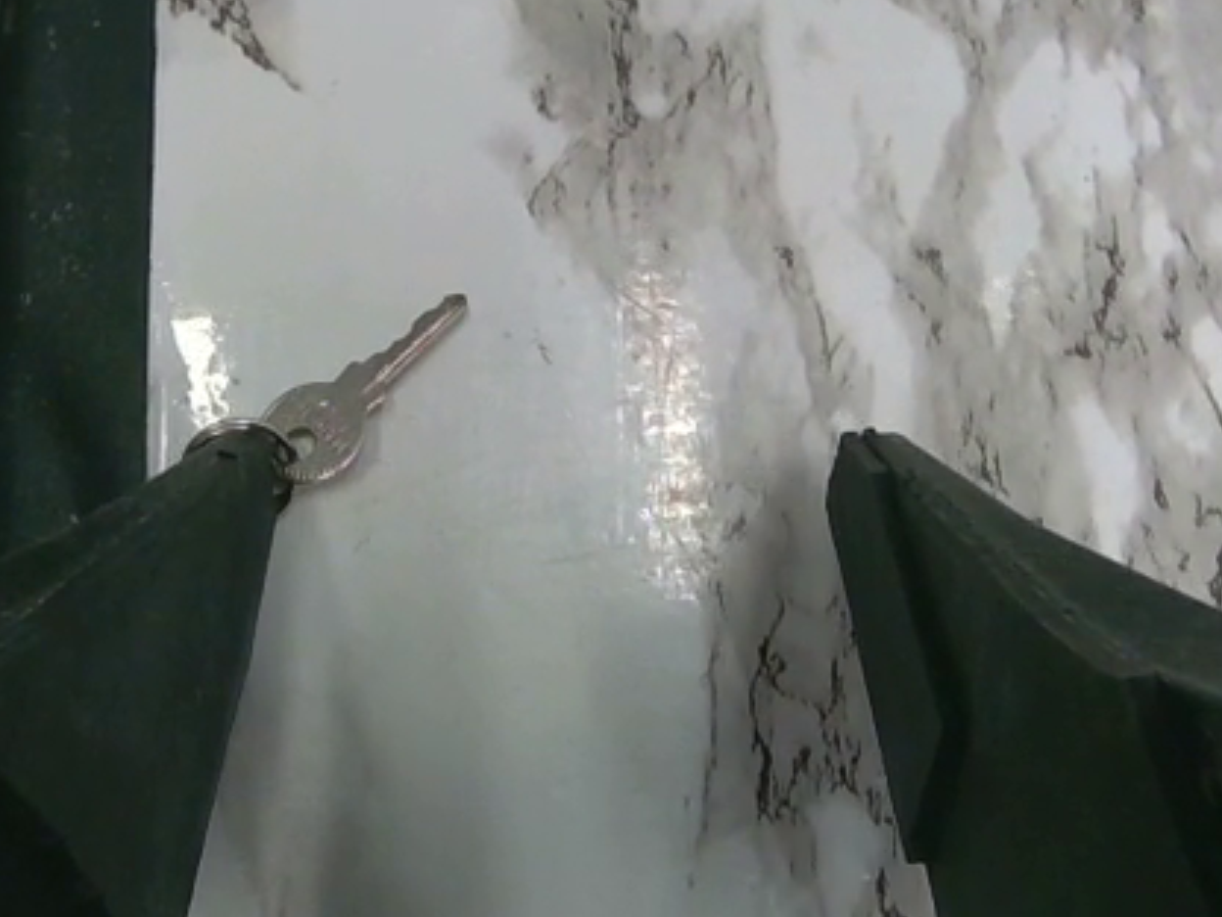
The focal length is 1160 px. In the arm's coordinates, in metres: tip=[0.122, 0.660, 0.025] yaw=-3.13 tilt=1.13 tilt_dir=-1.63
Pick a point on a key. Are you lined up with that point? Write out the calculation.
Key: pixel (321, 415)
Where the gripper would land if lowered straight down: (562, 474)
Error right in the picture ~ -0.033 m
Error up in the picture ~ 0.008 m
Picture right, in the arm's axes = (cos(yaw), sin(yaw)) = (cos(-3.13), sin(-3.13)) = (-1.000, -0.012)
Picture up, in the arm's axes = (-sin(yaw), cos(yaw)) = (0.012, -1.000)
Move = error right * picture right + error up * picture up = -0.033 * (-1.000, -0.012) + 0.008 * (0.012, -1.000) = (0.033, -0.008) m
New position = tip + move = (0.122, 0.660) + (0.033, -0.008) = (0.155, 0.652) m
Distance to move = sqrt(0.033**2 + (-0.008)**2) = 0.034 m
Lined up (within 0.02 m)? 0.034 >= 0.02, so no
